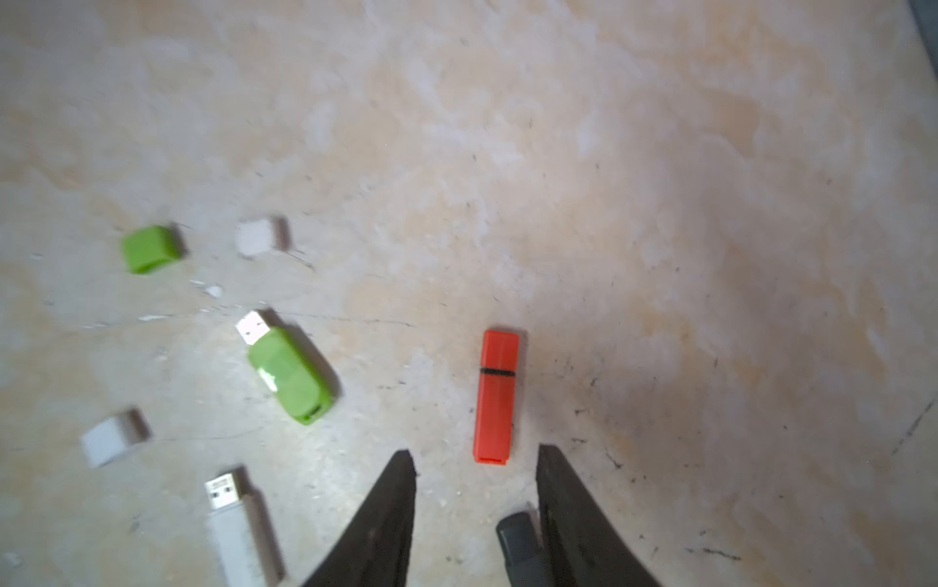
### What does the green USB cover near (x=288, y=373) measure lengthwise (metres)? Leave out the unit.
0.044

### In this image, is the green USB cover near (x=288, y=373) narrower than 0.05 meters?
Yep

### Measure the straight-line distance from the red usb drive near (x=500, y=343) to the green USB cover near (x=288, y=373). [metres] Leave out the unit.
0.099

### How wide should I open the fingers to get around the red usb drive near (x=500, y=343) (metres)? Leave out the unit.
0.017

